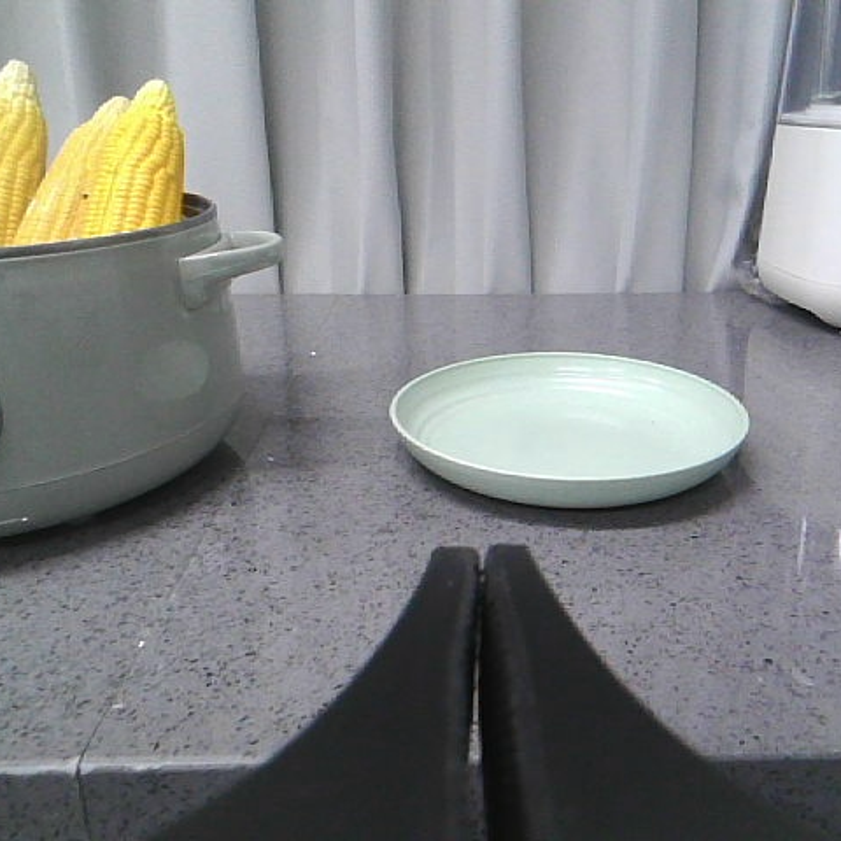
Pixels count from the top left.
To bring the cream plate at (559,430) to the horizontal middle of the image, push it to the left.
In the photo, the pot at (84,368) appears, relative to the cream plate at (559,430), more to the left.
